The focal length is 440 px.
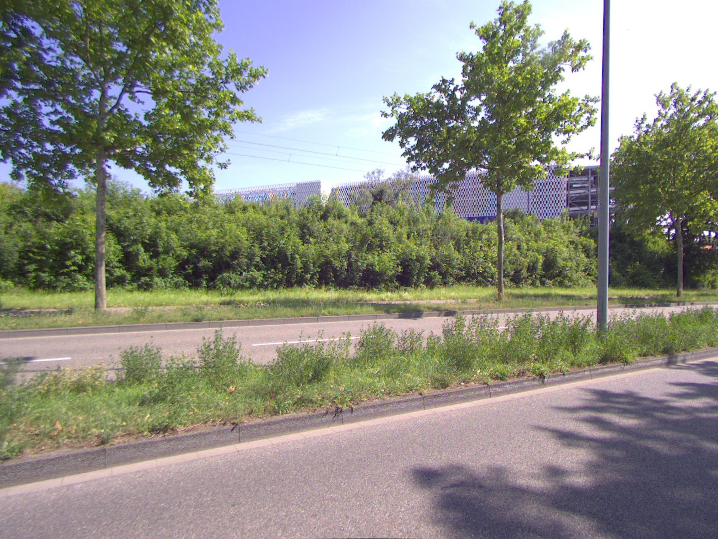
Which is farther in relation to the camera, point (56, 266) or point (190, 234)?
point (190, 234)

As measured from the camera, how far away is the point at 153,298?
17392 mm

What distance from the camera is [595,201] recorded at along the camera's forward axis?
7.92m

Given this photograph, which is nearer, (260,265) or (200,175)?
(200,175)

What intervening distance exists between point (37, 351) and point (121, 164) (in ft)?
29.7

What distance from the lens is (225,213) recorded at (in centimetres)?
2992

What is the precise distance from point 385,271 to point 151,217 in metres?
13.7

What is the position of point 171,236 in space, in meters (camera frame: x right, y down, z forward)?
(-9.93, -1.71, 23.72)

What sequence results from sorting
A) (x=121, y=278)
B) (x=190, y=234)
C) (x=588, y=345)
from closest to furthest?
(x=588, y=345)
(x=121, y=278)
(x=190, y=234)

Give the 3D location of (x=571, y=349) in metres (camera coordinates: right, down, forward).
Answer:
(3.36, 1.21, 6.85)

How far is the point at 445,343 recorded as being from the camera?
19.1 feet

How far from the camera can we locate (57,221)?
20582 mm

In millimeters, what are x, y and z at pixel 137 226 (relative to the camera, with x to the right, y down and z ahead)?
(-11386, -2152, 23163)

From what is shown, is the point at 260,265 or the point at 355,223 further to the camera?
the point at 355,223

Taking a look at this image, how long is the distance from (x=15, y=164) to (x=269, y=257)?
45.3 feet

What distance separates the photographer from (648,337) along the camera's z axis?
7.58m

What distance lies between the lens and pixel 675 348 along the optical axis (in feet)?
24.9

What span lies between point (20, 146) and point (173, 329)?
7.78m

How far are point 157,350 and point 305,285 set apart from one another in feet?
56.1

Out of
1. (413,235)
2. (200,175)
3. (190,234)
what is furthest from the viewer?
(413,235)

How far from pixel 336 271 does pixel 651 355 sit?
20739 mm

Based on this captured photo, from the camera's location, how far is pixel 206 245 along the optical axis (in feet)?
79.3

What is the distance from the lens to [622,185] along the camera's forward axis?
2537 centimetres
